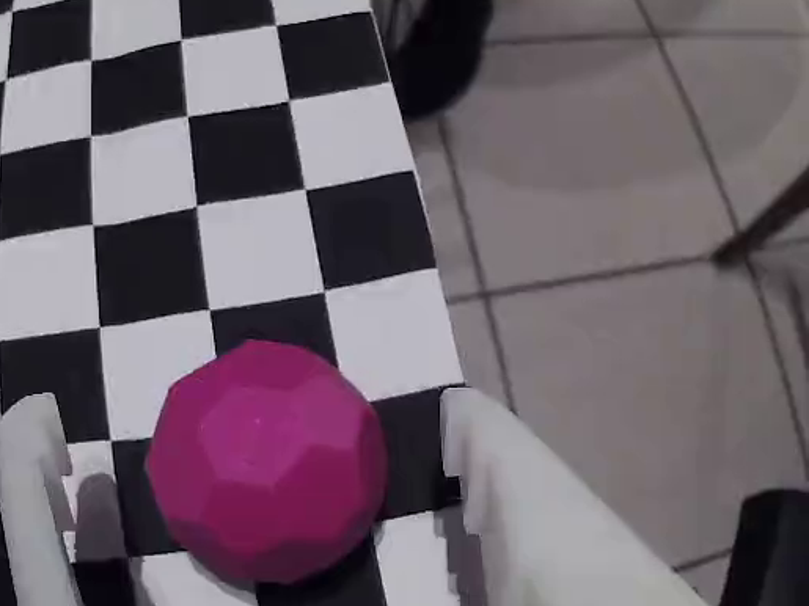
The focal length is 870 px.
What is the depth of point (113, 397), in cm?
14.0
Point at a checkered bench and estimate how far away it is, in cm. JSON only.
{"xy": [41, 132], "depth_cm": 16.3}
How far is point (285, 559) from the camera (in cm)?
10.8
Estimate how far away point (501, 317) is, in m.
0.768
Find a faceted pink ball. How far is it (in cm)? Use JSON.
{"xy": [263, 459], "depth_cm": 10.5}
